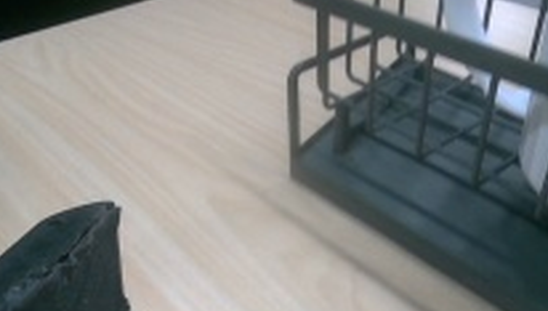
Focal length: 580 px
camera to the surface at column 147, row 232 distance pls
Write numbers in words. twenty-eight centimetres
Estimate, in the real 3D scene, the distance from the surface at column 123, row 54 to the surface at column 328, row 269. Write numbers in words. twenty-seven centimetres
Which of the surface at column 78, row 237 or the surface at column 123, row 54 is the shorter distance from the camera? the surface at column 78, row 237
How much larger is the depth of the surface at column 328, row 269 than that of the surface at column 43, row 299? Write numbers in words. eighteen centimetres
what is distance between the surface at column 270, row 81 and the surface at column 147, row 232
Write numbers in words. sixteen centimetres
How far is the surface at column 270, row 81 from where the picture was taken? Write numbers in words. forty centimetres
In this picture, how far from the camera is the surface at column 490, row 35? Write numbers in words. forty-five centimetres
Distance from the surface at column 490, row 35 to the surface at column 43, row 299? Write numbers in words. forty-four centimetres
